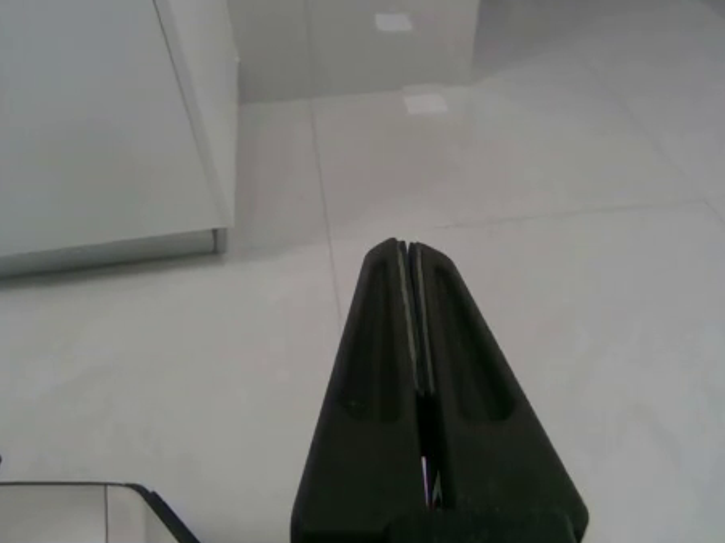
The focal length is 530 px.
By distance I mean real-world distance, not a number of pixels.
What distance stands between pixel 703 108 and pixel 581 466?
0.995 meters

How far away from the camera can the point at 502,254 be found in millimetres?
966

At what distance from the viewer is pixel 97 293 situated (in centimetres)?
93.0

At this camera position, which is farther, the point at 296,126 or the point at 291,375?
the point at 296,126

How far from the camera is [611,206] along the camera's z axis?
3.411 ft

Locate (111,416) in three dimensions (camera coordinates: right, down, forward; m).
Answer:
(-0.368, 0.215, 0.777)

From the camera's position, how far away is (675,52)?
4.648 feet

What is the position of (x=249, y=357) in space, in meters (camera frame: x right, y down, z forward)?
(-0.177, 0.137, 0.837)

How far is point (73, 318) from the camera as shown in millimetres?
895

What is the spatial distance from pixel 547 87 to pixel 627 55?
29.1cm

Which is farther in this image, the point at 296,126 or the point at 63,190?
the point at 296,126

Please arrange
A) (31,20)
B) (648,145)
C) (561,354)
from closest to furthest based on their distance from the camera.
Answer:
1. (31,20)
2. (561,354)
3. (648,145)

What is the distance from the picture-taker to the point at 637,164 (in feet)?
3.675

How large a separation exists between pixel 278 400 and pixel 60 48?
0.542 metres

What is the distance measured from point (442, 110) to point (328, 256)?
53.0 cm

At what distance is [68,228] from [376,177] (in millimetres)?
582

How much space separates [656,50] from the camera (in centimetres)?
142.6

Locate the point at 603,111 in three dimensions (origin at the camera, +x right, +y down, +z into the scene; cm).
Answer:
(57.5, -38.1, 125.0)

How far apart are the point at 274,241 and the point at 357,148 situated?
1.051 ft

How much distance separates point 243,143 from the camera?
1.194 meters

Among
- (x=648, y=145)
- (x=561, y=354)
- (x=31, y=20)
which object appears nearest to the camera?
(x=31, y=20)

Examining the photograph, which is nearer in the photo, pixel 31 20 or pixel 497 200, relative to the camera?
pixel 31 20

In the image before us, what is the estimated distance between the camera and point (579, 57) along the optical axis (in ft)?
4.635
